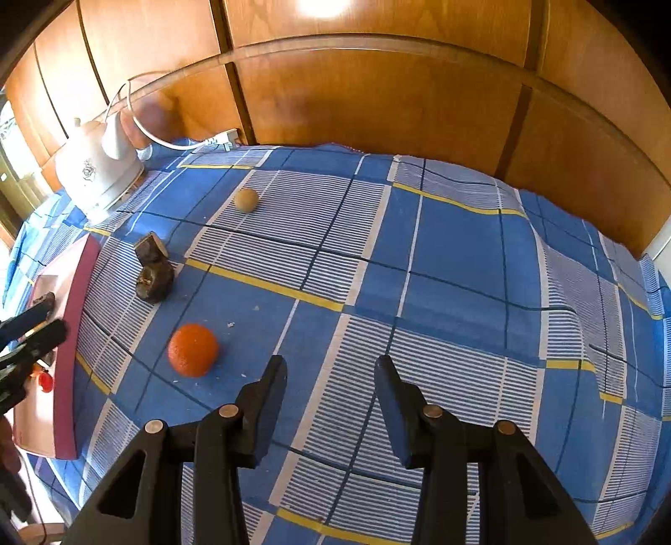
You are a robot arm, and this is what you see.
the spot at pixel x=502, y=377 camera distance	16cm
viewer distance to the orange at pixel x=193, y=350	15cm
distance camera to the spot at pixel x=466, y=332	18cm
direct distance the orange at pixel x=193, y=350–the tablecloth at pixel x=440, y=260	21cm
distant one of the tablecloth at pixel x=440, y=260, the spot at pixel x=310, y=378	The tablecloth at pixel x=440, y=260
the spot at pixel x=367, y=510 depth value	12cm
